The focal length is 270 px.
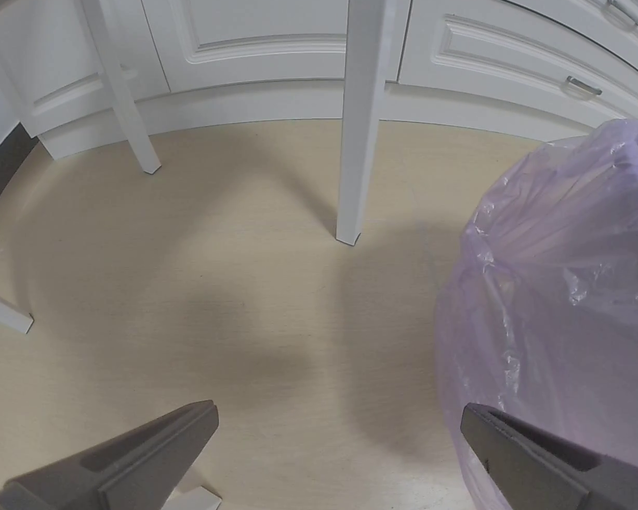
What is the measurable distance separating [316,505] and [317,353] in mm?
149

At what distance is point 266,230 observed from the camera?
0.351m

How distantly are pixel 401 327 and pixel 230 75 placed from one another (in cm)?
47.0

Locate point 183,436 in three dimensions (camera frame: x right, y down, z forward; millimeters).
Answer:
(-44, 57, 69)

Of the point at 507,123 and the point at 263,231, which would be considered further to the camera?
the point at 507,123

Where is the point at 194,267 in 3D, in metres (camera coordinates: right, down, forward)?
(-0.156, 0.014, 0.323)

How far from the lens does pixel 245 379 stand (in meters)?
0.251

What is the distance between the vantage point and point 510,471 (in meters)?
0.051

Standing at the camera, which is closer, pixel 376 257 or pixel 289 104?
pixel 376 257

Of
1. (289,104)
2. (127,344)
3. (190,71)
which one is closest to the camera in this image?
(127,344)

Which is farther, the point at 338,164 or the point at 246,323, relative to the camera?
the point at 338,164

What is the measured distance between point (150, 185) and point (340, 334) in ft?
1.291

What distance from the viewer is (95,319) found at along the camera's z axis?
28.5 centimetres

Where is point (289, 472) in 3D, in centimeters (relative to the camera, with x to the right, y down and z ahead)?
(-3.1, 19.9, 20.2)

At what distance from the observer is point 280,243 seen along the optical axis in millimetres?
339

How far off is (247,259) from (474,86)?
49.5 centimetres

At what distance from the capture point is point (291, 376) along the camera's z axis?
0.252m

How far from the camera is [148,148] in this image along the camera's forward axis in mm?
395

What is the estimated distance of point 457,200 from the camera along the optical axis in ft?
1.250

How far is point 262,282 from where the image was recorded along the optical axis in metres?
0.309

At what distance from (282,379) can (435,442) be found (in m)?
0.165

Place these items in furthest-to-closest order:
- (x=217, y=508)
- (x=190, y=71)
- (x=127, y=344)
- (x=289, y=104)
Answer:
(x=289, y=104) → (x=190, y=71) → (x=127, y=344) → (x=217, y=508)

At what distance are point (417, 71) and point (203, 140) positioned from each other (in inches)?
15.86
